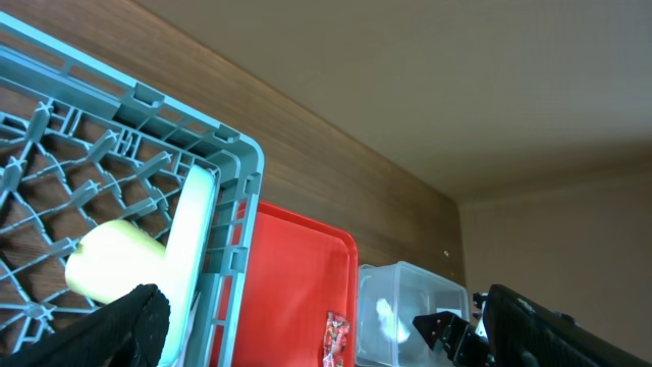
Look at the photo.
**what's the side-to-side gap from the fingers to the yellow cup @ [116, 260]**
For the yellow cup @ [116, 260]: 189 millimetres left.

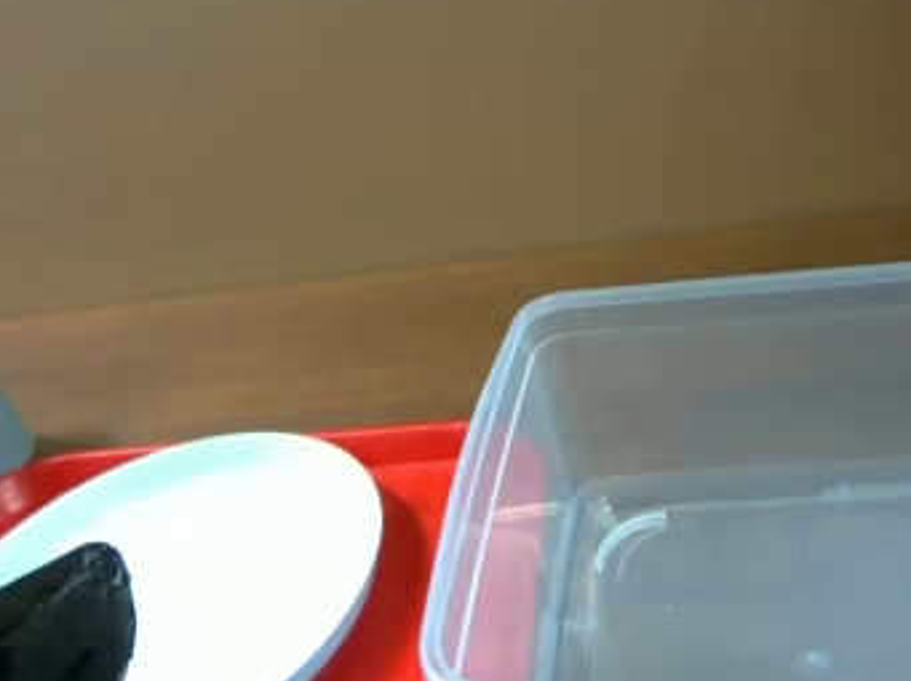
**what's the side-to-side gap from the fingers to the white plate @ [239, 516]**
For the white plate @ [239, 516]: 143 millimetres left.

